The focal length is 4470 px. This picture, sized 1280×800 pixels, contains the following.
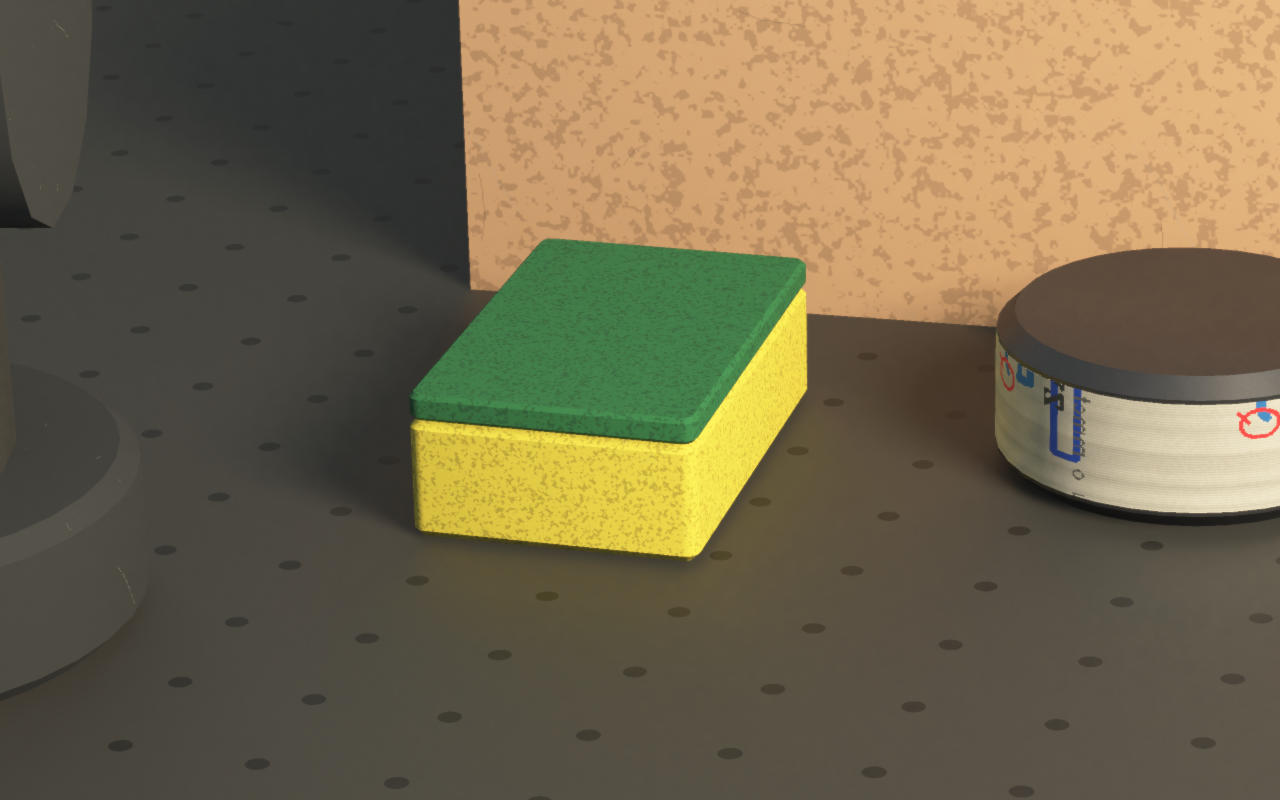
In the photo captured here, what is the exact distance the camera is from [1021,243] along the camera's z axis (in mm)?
1061

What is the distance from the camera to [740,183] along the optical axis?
1073mm

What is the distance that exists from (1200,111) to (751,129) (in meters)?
0.108

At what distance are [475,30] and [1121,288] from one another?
0.586 ft

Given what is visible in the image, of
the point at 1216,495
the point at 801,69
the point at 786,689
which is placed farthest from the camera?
the point at 801,69

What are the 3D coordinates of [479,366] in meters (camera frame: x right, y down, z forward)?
(-0.035, -0.007, 0.967)

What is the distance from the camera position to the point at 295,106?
1234mm

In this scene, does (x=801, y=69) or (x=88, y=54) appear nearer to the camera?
(x=88, y=54)

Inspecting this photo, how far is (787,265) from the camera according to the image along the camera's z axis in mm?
1019

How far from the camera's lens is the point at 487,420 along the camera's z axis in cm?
95.0

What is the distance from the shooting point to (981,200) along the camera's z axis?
1060 millimetres

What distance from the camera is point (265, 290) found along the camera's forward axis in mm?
1105

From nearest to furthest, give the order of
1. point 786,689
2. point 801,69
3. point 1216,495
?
1. point 786,689
2. point 1216,495
3. point 801,69

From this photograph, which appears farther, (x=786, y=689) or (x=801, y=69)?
(x=801, y=69)

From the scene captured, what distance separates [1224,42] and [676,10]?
130 mm

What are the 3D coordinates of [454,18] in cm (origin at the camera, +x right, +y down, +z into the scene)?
(-5.4, -11.1, 130.3)

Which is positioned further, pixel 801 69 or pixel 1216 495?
pixel 801 69

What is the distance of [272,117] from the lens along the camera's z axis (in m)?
1.225

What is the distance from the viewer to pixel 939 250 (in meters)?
1.067

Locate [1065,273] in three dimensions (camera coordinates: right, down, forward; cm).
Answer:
(9.6, -2.8, 100.6)

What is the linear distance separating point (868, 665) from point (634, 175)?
21.2 cm

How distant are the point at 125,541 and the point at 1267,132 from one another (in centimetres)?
29.2

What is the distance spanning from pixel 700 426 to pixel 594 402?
0.92 inches
